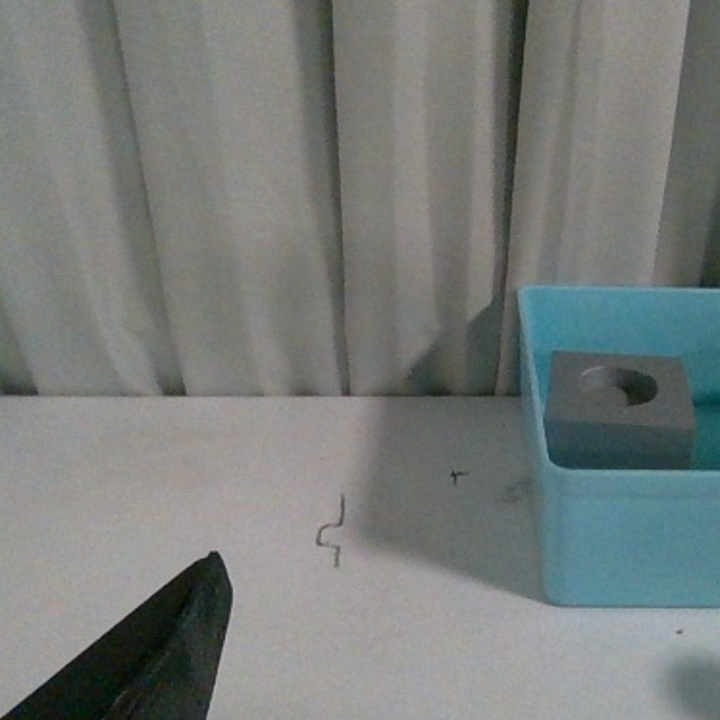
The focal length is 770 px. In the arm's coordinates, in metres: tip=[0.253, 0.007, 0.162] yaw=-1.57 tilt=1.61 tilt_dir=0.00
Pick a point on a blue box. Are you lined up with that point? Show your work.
Blue box: at (719, 532)
Spot straight below the gripper: below the picture
Gap right in the picture: about 0.136 m
Gap up in the picture: about 0.243 m
Picture right, in the arm's axes = (cos(yaw), sin(yaw)) = (cos(-1.57), sin(-1.57)) = (0.001, -1.000)
Picture up, in the arm's axes = (-sin(yaw), cos(yaw)) = (1.000, 0.001)
Move = gap right * picture right + gap up * picture up = 0.136 * (0.001, -1.000) + 0.243 * (1.000, 0.001) = (0.243, -0.136) m
New position = tip + move = (0.253, 0.007) + (0.243, -0.136) = (0.496, -0.129) m
Distance to move = sqrt(0.243^2 + (-0.136)^2) = 0.278 m
Lined up (within 0.02 m)? 0.278 >= 0.02, so no
